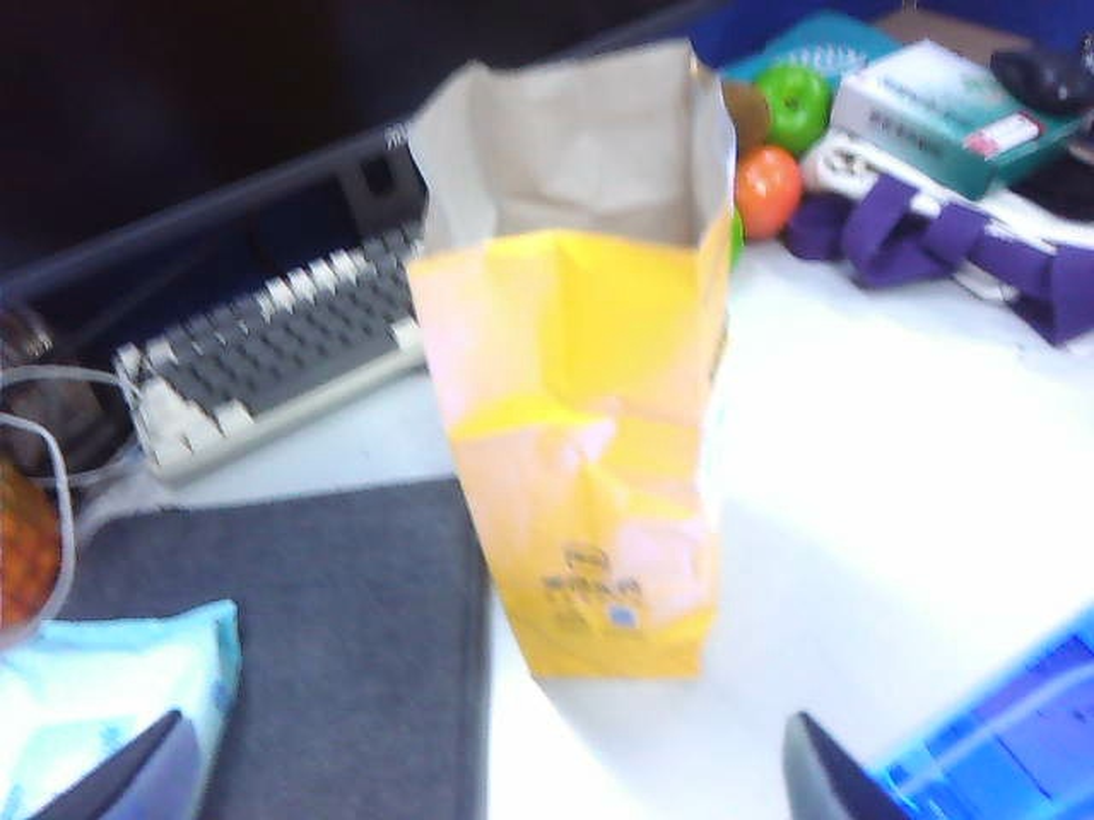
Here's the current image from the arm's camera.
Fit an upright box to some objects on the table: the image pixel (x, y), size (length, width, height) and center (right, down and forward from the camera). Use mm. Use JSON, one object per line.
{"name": "yellow paper bag", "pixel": [570, 284], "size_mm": [144, 115, 277], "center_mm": [29, 3, 375]}

